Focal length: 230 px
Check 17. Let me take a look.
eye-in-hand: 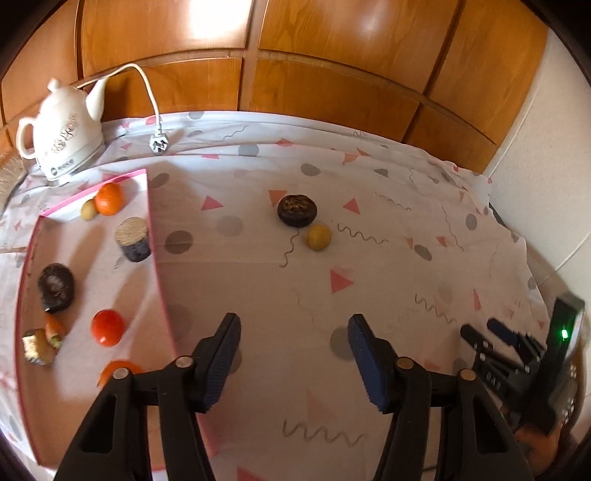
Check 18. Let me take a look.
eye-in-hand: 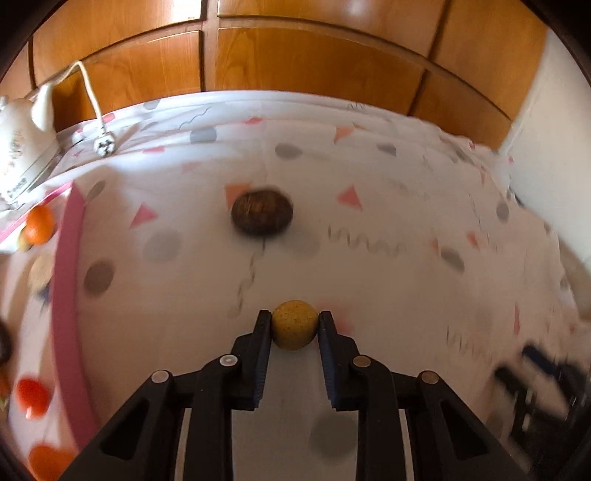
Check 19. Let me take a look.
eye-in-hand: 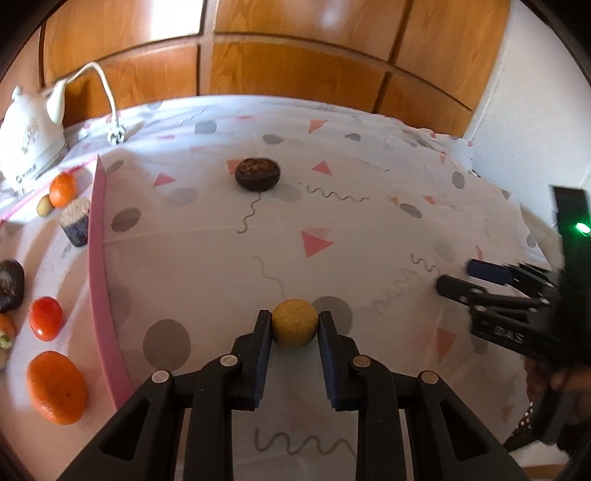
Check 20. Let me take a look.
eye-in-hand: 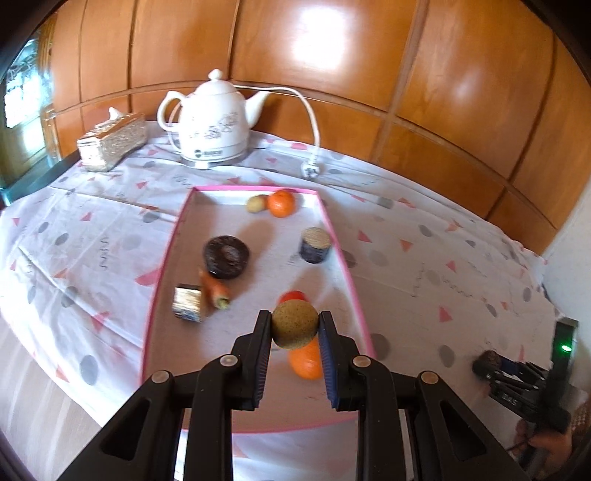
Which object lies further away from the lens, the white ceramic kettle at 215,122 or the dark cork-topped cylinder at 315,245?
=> white ceramic kettle
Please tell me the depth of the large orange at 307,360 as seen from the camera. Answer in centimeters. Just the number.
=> 15.7
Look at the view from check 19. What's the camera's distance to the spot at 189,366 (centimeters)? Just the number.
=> 10.6
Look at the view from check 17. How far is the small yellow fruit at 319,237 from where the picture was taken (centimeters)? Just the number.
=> 23.3
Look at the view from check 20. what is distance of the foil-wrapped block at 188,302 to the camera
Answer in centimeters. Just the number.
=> 17.7
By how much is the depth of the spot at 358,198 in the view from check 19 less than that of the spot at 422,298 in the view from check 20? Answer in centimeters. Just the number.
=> 3.7
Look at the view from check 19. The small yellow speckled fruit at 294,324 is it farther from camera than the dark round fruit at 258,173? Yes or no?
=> no
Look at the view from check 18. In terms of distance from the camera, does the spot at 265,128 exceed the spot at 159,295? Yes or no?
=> yes
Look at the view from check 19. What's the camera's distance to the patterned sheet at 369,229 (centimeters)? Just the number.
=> 20.7
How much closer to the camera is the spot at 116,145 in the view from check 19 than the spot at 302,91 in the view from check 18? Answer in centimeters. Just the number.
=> 9.6
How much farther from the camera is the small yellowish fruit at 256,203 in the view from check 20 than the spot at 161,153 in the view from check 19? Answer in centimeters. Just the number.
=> 7.9
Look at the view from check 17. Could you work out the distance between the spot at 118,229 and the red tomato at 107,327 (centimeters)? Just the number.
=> 9.4
